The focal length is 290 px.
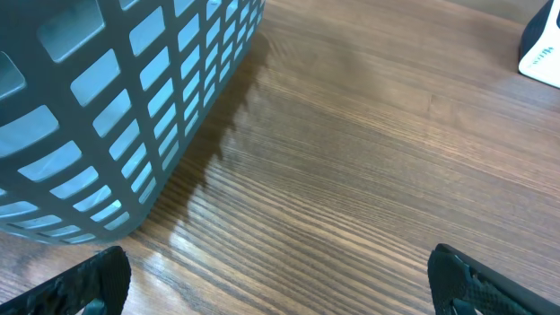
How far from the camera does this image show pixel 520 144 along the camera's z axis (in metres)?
0.361

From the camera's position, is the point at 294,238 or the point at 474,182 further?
the point at 474,182

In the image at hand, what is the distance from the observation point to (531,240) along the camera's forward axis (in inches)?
11.41

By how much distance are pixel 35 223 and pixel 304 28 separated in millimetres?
406

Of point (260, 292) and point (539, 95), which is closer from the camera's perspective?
point (260, 292)

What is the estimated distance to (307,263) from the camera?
253 millimetres

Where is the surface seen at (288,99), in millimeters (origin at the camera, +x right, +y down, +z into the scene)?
(10, -71, 357)

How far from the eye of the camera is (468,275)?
0.246ft

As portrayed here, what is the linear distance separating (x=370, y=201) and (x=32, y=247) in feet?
0.977

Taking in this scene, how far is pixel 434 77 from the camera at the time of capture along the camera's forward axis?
1.361 ft

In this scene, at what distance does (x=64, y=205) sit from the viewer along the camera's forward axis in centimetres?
14.4

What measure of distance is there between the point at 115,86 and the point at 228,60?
0.175 metres

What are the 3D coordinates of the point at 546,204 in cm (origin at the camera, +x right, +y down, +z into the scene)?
(29.4, 5.1, 31.6)

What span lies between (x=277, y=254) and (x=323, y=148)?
0.127 metres

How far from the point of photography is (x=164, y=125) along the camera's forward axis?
19.9 cm

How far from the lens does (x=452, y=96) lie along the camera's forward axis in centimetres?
39.7

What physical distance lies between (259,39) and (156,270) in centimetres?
32.3

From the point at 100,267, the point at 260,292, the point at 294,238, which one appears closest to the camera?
the point at 100,267

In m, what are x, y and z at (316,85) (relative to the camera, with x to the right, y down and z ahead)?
(0.047, -0.093, 0.376)

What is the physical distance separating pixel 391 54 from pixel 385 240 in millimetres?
291

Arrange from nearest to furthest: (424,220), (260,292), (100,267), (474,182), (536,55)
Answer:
(100,267), (260,292), (424,220), (474,182), (536,55)

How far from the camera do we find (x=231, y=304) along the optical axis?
0.750ft

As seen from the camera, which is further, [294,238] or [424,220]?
[424,220]
